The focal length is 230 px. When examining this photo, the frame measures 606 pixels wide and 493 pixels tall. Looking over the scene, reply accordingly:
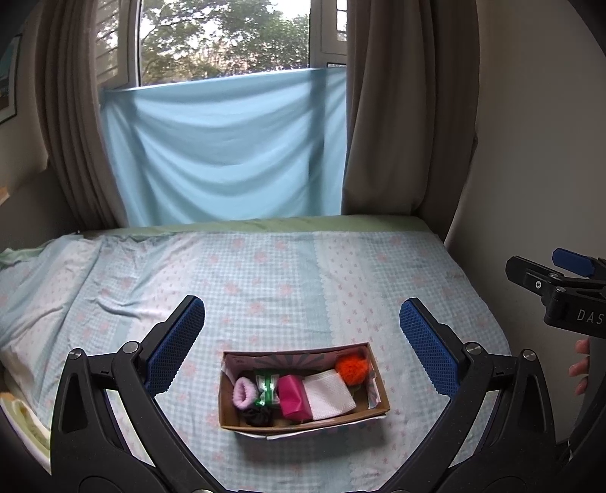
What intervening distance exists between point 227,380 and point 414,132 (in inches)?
38.46

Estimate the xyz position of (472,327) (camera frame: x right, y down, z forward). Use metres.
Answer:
(0.515, 0.292, 0.528)

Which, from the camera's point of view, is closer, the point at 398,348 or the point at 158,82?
the point at 398,348

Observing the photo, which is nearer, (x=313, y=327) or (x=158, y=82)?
(x=313, y=327)

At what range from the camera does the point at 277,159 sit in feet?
3.488

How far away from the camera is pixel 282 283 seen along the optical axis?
707mm

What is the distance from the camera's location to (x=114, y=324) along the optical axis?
0.523m

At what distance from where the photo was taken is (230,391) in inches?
15.16

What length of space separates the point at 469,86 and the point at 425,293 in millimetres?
842

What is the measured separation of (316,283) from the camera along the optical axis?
27.98 inches

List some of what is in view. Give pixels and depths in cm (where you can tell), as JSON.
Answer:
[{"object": "bed", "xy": [264, 273], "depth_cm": 74.1}, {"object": "pink scrunchie", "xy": [243, 393], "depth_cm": 39.7}, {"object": "green ribbon", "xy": [266, 388], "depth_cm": 40.7}, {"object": "orange pompom", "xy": [352, 368], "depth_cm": 41.9}, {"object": "wall", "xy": [538, 151]}, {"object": "magenta cloth", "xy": [292, 396], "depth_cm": 38.1}]

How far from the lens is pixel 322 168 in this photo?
1.120 meters

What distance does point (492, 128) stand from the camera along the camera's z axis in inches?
24.92

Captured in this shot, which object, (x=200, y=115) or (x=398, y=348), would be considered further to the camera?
(x=200, y=115)

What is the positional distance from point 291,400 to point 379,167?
855 millimetres

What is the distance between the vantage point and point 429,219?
1020 mm

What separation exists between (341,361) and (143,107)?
1.274m

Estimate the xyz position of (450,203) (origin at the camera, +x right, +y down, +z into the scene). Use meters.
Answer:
(0.691, -0.134, 0.943)
